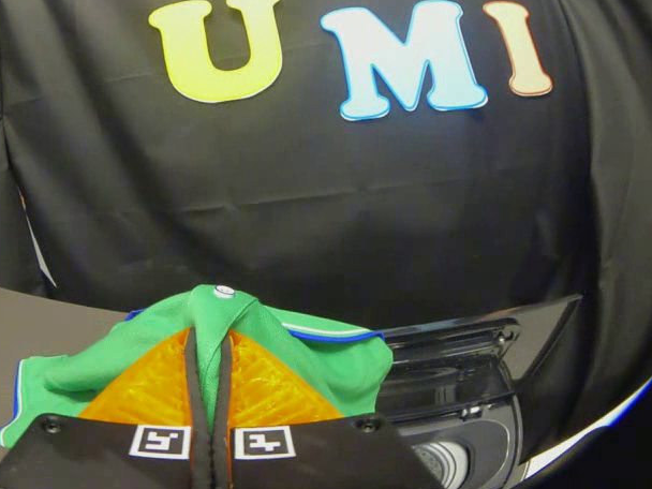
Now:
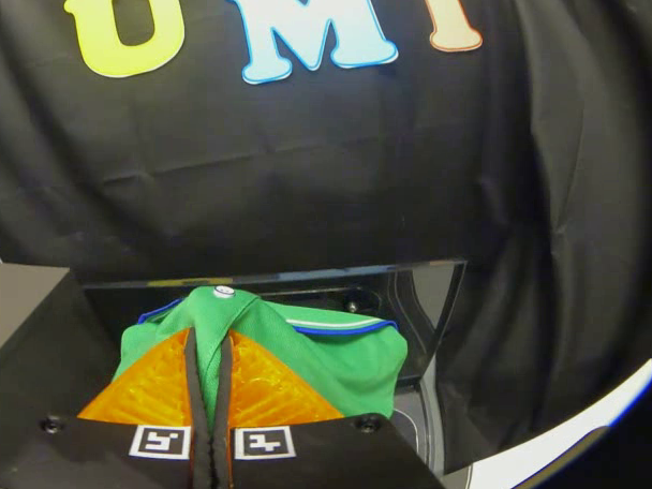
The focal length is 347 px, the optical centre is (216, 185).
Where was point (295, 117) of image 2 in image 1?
[389, 156]
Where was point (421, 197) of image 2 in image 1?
[491, 235]
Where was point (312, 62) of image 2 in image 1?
[409, 103]
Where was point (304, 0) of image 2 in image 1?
[402, 38]
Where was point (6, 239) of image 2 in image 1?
[68, 264]
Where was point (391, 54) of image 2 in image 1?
[482, 99]
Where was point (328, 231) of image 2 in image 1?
[407, 267]
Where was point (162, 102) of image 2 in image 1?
[256, 132]
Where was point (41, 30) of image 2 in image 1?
[120, 43]
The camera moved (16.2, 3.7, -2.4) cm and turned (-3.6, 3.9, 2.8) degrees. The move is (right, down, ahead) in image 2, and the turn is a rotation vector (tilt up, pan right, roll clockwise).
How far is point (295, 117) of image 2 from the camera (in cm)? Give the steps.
In image 1: (389, 156)
Lens distortion: too large to triangulate
Estimated depth ≈ 75.9 cm
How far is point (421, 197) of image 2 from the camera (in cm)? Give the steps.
In image 1: (491, 235)
Lens distortion: too large to triangulate
Estimated depth ≈ 76.3 cm
